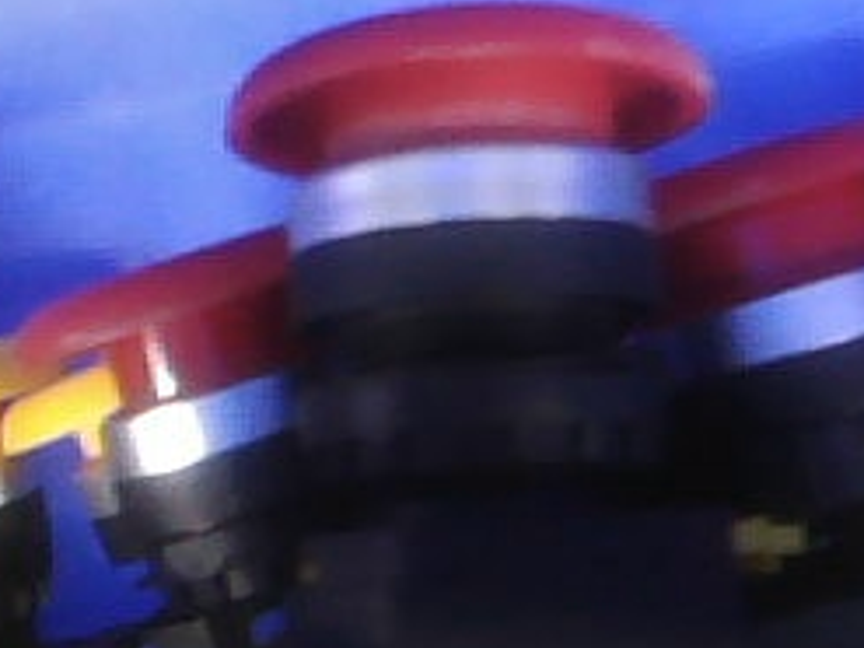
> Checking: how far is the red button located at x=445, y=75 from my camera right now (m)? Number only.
0.125
